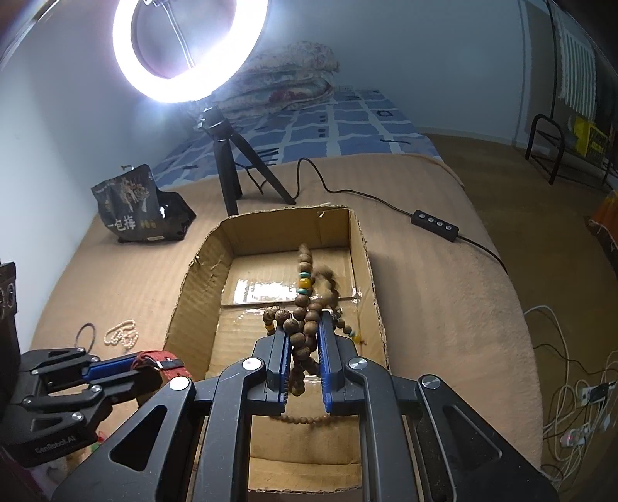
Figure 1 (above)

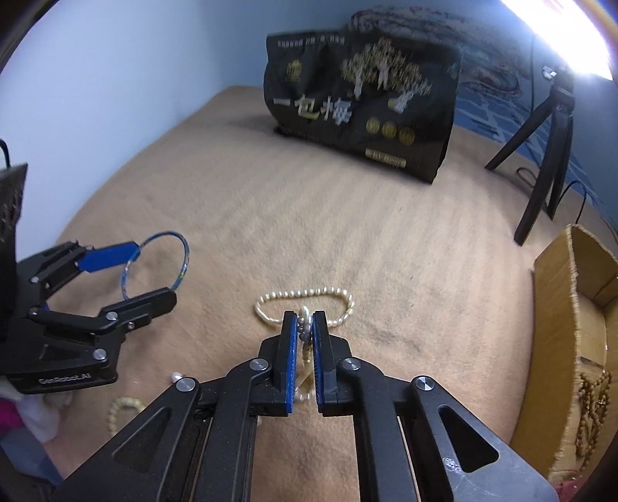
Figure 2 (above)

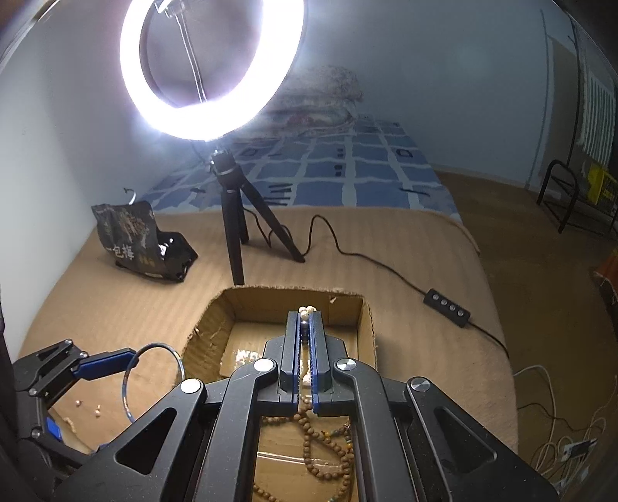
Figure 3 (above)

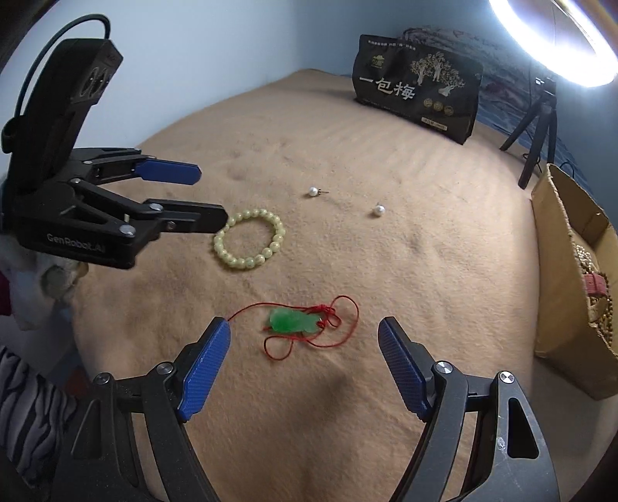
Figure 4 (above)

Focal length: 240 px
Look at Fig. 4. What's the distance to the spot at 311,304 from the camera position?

0.150 metres

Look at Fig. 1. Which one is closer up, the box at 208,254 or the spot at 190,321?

the spot at 190,321

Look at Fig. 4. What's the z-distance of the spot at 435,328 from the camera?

0.132 metres

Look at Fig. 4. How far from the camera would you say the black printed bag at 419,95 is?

0.294 metres

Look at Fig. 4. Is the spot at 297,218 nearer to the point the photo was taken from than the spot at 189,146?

yes

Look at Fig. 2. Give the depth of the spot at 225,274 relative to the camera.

0.178 metres

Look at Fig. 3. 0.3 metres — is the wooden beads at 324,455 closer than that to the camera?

yes

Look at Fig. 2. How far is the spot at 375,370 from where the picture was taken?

0.074 metres

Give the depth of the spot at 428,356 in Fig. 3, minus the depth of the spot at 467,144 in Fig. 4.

-0.061 metres

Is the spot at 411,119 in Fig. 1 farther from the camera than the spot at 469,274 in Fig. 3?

yes

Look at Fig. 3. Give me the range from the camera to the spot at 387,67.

0.963 metres

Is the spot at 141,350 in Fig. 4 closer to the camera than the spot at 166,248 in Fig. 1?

yes

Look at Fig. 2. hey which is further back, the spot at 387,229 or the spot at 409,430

the spot at 387,229

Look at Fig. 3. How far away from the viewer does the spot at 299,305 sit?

0.257 metres

